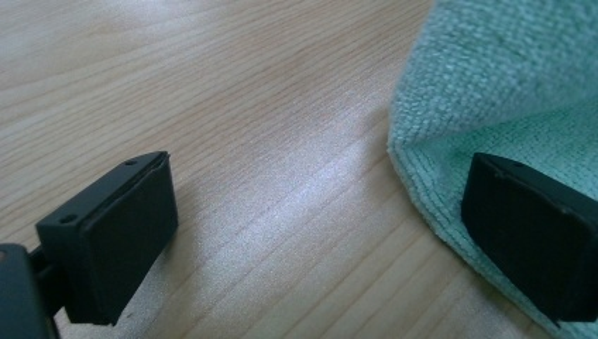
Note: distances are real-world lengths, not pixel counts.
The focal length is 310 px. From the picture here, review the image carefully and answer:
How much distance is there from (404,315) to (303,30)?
0.375 feet

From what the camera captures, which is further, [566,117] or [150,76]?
[150,76]

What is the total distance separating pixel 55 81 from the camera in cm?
11.7

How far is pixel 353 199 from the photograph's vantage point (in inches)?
3.98

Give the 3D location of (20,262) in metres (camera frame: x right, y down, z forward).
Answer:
(-0.049, 0.016, 0.054)

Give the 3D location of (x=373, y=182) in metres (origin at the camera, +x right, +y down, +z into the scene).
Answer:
(0.025, 0.004, 0.104)

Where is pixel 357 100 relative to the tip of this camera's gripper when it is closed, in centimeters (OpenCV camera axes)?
(1.2, -2.8, 0.6)

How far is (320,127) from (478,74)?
0.052m

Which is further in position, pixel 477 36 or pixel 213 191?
pixel 213 191

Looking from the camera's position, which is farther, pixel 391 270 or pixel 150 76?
pixel 150 76

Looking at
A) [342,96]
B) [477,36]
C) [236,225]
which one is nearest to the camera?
[477,36]

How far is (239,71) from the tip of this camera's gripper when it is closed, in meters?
0.054

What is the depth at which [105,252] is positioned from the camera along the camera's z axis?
0.199 ft

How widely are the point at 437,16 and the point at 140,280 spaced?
0.325ft

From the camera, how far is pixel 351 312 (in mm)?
87

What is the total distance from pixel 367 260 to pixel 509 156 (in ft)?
0.184

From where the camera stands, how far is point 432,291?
0.090m

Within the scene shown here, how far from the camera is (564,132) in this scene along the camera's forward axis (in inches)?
3.90

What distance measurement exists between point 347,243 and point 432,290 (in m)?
0.028

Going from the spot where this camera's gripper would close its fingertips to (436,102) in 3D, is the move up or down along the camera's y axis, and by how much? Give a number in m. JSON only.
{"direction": "up", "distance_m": 0.020}

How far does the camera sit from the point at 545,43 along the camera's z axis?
70 mm

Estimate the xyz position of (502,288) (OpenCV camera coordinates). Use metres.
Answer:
(0.059, 0.035, 0.088)

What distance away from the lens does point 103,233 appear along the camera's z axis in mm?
60

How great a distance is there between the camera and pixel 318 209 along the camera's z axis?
99 mm

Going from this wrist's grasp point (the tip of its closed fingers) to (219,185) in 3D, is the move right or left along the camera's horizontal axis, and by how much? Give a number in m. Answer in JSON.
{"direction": "left", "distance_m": 0.036}

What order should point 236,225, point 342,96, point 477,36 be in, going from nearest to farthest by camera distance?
point 477,36 → point 236,225 → point 342,96

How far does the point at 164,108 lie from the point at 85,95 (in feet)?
0.102
